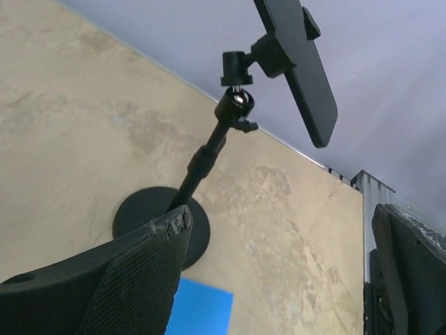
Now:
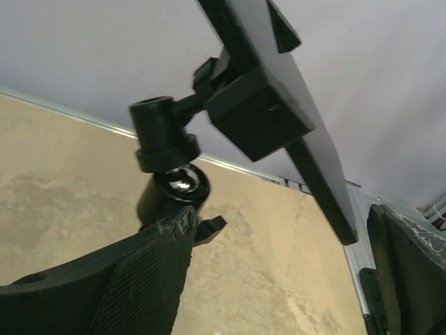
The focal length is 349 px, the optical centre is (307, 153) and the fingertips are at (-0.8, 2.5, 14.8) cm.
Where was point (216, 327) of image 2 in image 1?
[247, 241]
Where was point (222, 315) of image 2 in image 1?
[253, 236]
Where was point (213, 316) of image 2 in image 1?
[247, 234]
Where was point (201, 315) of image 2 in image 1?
[239, 229]
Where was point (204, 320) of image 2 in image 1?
[240, 234]
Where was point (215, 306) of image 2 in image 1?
[250, 228]
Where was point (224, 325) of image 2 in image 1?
[253, 242]
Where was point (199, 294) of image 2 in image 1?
[241, 217]
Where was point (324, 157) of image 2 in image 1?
[311, 90]
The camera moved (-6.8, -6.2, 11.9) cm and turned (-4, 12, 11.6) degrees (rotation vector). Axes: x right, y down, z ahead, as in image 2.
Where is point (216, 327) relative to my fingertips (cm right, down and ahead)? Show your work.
Match in image 1: (247, 241)
Lens distortion: small
Corrected for the turn = (247, 241) rotated by (4, -12, -11.6) degrees = (188, 238)
Shift in y = 238 - 327 = -89 px
Pixels from centre = 238 - 153 = 85 px
Depth = (focal length * move down - pixels from centre * move ahead) / shift = (349 * (-6.2) - 85 * 11.9) / (-89) = (-2163.8 - 1011.5) / (-89) = -3175.3 / (-89) = 35.7 cm
Right of the camera ~ -9.4 cm
Down from the camera ~ 18.0 cm
From the fingertips = (right, down, depth) - fingertips = (-9.4, 18.0, 35.7) - (-0.8, 2.5, 14.8) = (-8.6, 15.5, 20.9) cm
Would closing now pinch that exact spot? no
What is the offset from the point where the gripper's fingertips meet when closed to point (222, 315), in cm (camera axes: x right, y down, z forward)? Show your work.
Match in image 1: (253, 236)
Lens distortion: small
Corrected for the turn = (253, 236) rotated by (4, -12, -11.6) degrees = (193, 231)
Shift in y = 231 - 315 = -84 px
Pixels from centre = 231 - 153 = 78 px
Depth = (focal length * move down - pixels from centre * move ahead) / shift = (349 * (-6.2) - 78 * 11.9) / (-84) = (-2163.8 - 928.2) / (-84) = -3092 / (-84) = 36.8 cm
Right of the camera = (x - centre x) * depth / focal length = (222 - 307) * 36.8 / 349 = -9.0 cm
Down from the camera = (y - centre y) * depth / focal length = (315 - 153) * 36.8 / 349 = 17.1 cm
From the fingertips = (right, down, depth) - fingertips = (-9.0, 17.1, 36.8) - (-0.8, 2.5, 14.8) = (-8.2, 14.6, 22.0) cm
Would closing now pinch that exact spot? no
